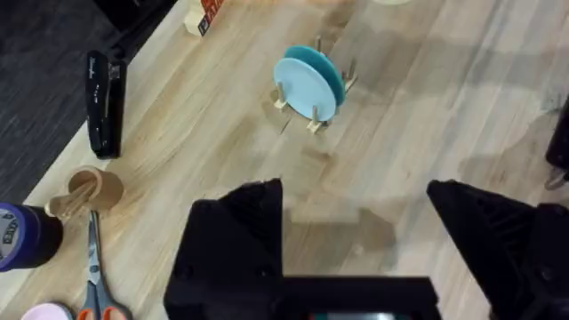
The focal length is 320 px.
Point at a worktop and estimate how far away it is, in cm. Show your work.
Position in the image: (427, 133)
Edges: (58, 159), (543, 159)
Size in pixels = 543 - 58 = 485 px
Physical size ≈ 78.6 cm
Distance = focal length · physical size / size in pixels = 320 · 78.6 / 485 = 51.9 cm
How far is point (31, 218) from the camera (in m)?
0.47
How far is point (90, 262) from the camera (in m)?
0.49
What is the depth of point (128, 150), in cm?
54.8
